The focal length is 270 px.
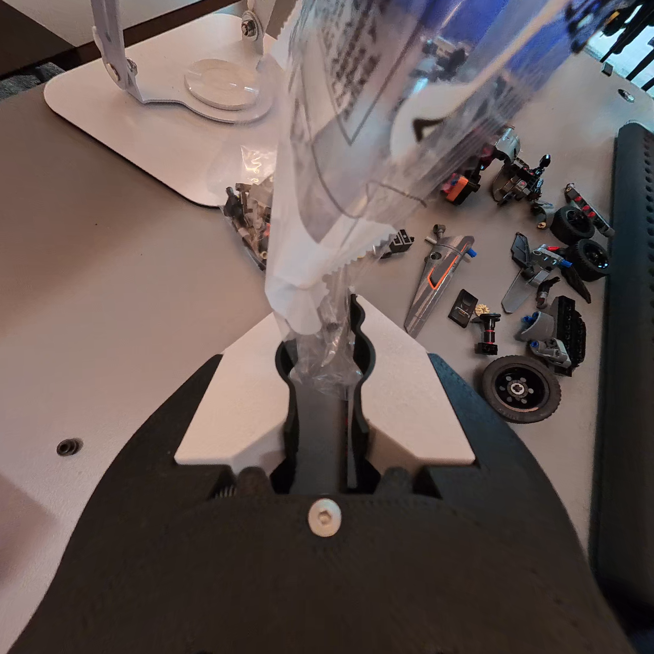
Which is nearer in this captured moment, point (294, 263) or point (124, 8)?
point (294, 263)

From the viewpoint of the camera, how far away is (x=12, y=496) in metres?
0.12

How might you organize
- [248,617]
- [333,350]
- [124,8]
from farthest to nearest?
1. [124,8]
2. [333,350]
3. [248,617]

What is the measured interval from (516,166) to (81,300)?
406 millimetres

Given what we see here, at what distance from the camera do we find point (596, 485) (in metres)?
0.20

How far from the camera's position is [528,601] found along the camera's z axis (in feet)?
0.13

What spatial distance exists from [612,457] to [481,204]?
24.0 centimetres

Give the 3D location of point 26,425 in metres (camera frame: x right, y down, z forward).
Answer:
(-0.146, 0.048, 0.134)

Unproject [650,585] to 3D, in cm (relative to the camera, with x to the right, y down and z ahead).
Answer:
(18.7, 14.9, 15.9)

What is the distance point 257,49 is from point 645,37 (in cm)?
414.7

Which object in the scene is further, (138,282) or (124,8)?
(124,8)

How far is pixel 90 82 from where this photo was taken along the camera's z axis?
213 mm

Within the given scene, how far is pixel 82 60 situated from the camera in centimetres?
22.7

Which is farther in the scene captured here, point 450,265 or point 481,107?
point 450,265

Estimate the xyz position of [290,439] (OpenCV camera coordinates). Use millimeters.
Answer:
(-10, 29, 72)

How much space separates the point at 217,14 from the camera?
285 mm

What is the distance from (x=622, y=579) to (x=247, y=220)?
32.5 centimetres

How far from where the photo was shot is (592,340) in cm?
24.9

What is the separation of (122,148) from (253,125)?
0.339 feet

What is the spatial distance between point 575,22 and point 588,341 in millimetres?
297

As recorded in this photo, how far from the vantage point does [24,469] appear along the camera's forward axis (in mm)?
128

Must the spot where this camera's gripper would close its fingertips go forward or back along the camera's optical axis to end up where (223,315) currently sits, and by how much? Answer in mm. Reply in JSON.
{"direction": "forward", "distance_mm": 25}

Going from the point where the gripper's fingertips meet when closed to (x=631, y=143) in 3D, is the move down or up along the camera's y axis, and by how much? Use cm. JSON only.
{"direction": "up", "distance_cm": 24.3}

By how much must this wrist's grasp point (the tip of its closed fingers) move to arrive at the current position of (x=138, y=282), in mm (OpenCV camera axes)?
(-118, -12, 20)

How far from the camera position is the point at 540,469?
60mm

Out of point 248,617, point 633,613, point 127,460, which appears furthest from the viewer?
point 633,613

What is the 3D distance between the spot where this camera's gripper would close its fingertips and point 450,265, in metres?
0.13
